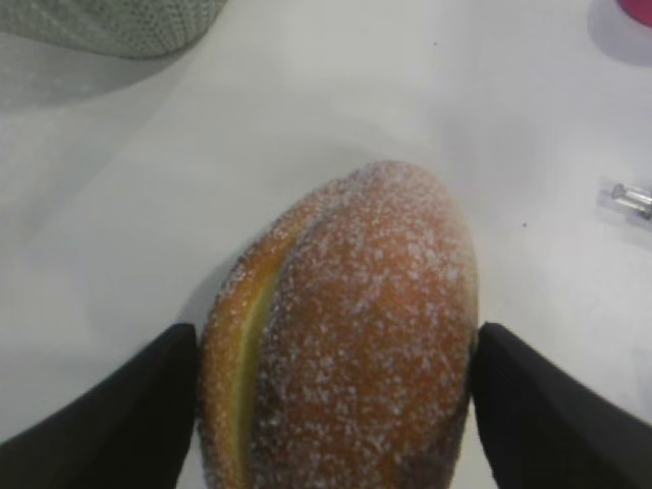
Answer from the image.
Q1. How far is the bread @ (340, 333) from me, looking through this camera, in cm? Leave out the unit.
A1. 9.7

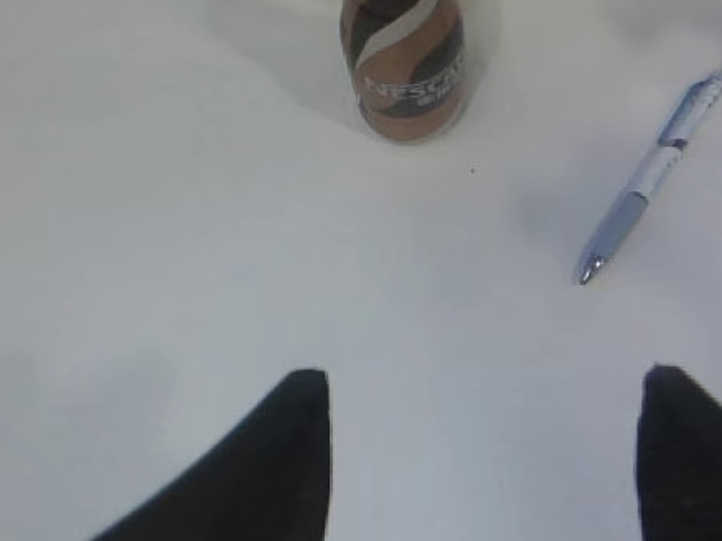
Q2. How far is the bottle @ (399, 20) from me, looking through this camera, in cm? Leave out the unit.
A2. 33.2

